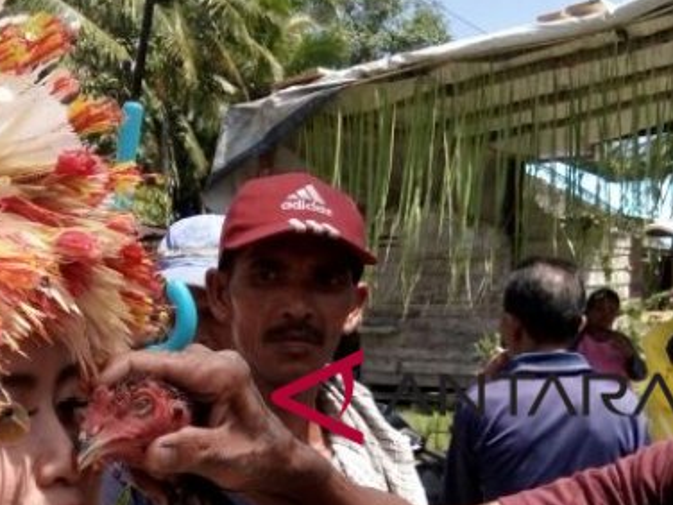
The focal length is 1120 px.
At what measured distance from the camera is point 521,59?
4951 millimetres

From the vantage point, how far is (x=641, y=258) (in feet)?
18.9

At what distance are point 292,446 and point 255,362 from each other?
84 centimetres

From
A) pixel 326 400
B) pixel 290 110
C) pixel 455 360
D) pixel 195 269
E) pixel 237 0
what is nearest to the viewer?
pixel 326 400

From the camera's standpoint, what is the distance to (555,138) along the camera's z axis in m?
5.08

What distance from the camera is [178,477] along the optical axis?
6.28 ft

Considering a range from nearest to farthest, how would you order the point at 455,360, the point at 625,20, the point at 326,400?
1. the point at 326,400
2. the point at 625,20
3. the point at 455,360

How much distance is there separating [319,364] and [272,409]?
180mm

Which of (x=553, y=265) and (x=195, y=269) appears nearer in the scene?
(x=195, y=269)

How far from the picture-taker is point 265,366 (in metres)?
2.80

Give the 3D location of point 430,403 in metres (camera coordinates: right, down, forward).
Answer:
(0.95, 1.54, 11.37)

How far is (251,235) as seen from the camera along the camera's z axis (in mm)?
2784

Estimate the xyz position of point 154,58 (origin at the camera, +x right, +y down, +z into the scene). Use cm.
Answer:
(-451, -479, 2790)

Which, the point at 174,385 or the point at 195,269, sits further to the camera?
the point at 195,269

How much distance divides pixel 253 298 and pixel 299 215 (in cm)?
25

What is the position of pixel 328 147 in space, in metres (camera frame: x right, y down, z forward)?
(-0.04, -0.51, 5.60)

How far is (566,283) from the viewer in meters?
4.96

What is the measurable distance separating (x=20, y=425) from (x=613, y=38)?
146 inches

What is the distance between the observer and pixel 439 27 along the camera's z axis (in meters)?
41.4

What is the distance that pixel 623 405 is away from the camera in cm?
462

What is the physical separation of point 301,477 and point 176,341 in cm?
37

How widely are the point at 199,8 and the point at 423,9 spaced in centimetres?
1402

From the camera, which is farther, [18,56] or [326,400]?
[326,400]
